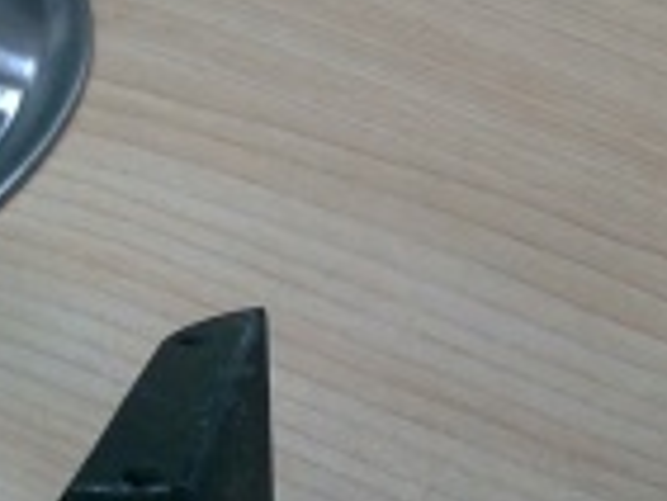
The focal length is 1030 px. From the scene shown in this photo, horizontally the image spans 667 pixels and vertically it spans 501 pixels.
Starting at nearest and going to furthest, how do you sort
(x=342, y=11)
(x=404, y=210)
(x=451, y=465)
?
(x=451, y=465)
(x=404, y=210)
(x=342, y=11)

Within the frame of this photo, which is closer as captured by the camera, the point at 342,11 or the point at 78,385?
the point at 78,385

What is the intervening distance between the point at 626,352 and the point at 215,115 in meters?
0.098

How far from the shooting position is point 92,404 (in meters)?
0.178

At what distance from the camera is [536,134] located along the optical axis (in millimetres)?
215

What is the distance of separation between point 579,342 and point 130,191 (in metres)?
0.092

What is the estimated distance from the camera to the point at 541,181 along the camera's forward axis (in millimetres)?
207

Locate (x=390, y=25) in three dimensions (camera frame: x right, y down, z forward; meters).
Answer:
(0.013, -0.051, 0.237)

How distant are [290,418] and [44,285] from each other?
0.177ft

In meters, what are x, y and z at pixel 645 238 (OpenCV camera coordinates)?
(0.061, -0.002, 0.198)

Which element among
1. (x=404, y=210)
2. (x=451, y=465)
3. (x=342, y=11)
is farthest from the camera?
(x=342, y=11)

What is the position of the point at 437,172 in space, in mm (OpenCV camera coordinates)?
(21, -16, 210)

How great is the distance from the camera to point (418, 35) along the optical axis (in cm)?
23.5

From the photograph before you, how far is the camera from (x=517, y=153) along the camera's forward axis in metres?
0.212

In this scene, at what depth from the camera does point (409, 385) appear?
0.179 meters

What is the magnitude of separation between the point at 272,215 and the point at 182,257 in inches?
0.77

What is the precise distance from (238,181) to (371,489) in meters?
0.072

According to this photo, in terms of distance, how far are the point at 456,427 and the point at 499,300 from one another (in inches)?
1.11

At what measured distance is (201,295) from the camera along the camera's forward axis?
0.629ft

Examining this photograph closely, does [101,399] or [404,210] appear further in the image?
[404,210]

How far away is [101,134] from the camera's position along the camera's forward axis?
217 millimetres

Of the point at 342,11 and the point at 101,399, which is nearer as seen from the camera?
the point at 101,399

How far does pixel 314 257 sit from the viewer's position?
0.645 ft
